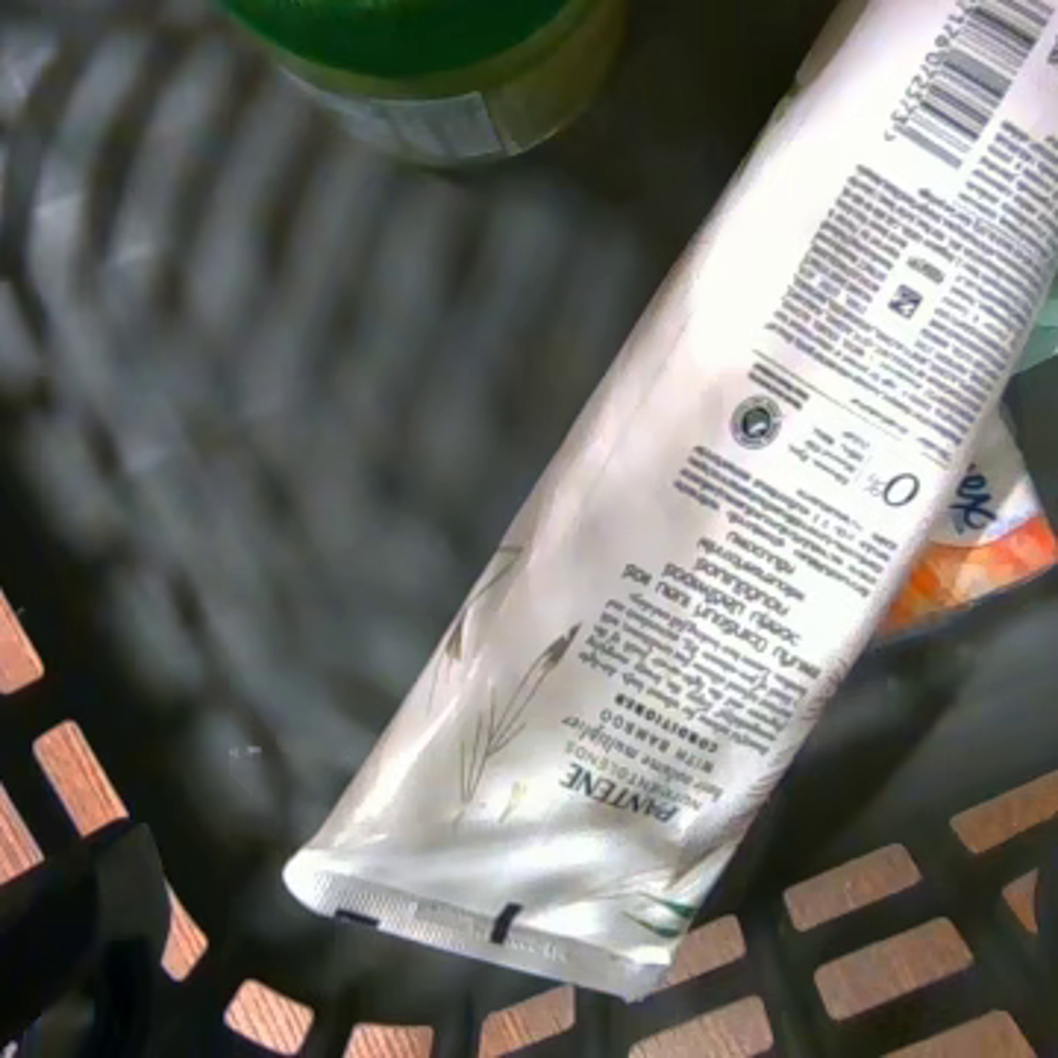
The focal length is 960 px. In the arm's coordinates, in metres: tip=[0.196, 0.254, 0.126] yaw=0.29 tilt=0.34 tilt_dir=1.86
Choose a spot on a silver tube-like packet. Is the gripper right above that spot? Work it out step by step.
Silver tube-like packet: at (659, 630)
Where the gripper would land: (603, 707)
Error right in the image ≈ 0.009 m
Error up in the image ≈ 0.012 m
Image right, in the arm's axes = (cos(yaw), sin(yaw)) = (cos(0.29), sin(0.29)) = (0.958, 0.286)
Image up, in the arm's axes = (-sin(yaw), cos(yaw)) = (-0.286, 0.958)
Move = error right × image right + error up × image up = 0.009 × (0.958, 0.286) + 0.012 × (-0.286, 0.958) = (0.005, 0.014) m
New position = tip + move = (0.196, 0.254) + (0.005, 0.014) = (0.201, 0.268) m
Distance to move = √(0.005² + 0.014²) = 0.015 m
Lined up (within 0.02 m)? 0.015 < 0.02, so yes
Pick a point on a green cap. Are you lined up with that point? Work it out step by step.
Green cap: at (459, 42)
Where the gripper would land: (603, 707)
Error right in the image ≈ -0.021 m
Error up in the image ≈ 0.095 m
Image right, in the arm's axes = (cos(yaw), sin(yaw)) = (cos(0.29), sin(0.29)) = (0.958, 0.286)
Image up, in the arm's axes = (-sin(yaw), cos(yaw)) = (-0.286, 0.958)
Move = error right × image right + error up × image up = -0.021 × (0.958, 0.286) + 0.095 × (-0.286, 0.958) = (-0.047, 0.085) m
New position = tip + move = (0.196, 0.254) + (-0.047, 0.085) = (0.149, 0.339) m
Distance to move = √((-0.047)² + 0.085²) = 0.097 m
Lined up (within 0.02 m)? 0.097 ≥ 0.02, so no
